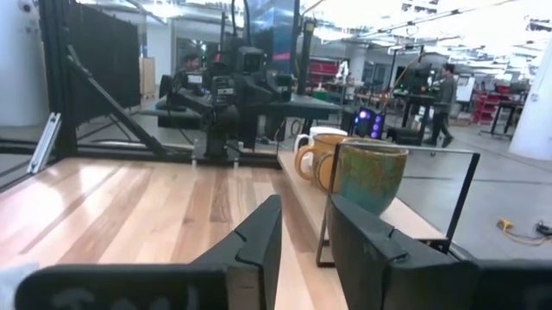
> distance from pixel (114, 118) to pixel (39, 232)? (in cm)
~41.4 centimeters
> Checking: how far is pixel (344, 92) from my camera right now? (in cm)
~511.6 centimeters
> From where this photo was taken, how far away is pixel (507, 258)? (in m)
~2.081 meters
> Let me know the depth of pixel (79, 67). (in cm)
~63.9 centimeters
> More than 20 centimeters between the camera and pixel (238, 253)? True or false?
false
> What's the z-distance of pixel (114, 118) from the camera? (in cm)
~74.1 centimeters
